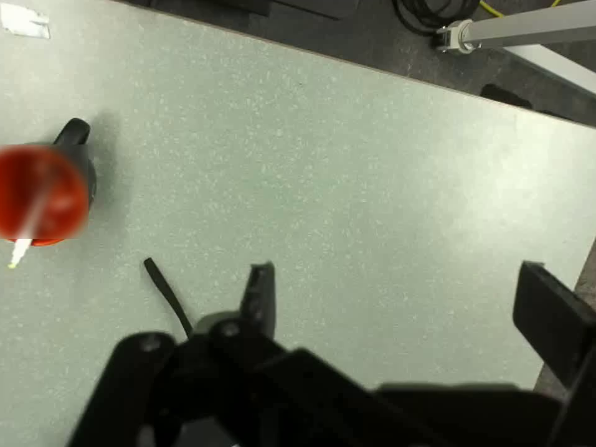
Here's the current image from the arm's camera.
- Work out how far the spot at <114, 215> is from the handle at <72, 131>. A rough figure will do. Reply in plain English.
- The distance of the spot at <114, 215> from the handle at <72, 131> is about 12 centimeters.
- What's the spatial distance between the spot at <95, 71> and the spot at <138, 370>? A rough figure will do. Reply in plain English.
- The distance separating the spot at <95, 71> and the spot at <138, 370> is roughly 43 centimeters.
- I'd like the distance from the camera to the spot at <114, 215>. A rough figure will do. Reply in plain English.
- Along the camera's viewing axis, the spot at <114, 215> is 50 centimeters out.
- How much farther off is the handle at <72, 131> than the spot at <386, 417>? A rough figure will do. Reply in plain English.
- From the viewpoint, the handle at <72, 131> is farther than the spot at <386, 417> by approximately 33 centimeters.
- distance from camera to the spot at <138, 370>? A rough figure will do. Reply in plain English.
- The camera sees the spot at <138, 370> at a depth of 10 centimeters.
